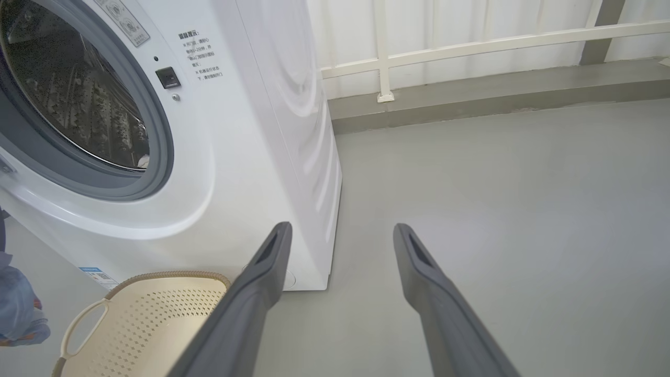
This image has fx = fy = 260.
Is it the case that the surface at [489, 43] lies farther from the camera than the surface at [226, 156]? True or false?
true
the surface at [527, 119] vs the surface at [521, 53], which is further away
surface at [521, 53]
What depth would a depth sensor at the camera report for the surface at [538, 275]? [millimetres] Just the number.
513
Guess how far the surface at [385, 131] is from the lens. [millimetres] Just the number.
1120
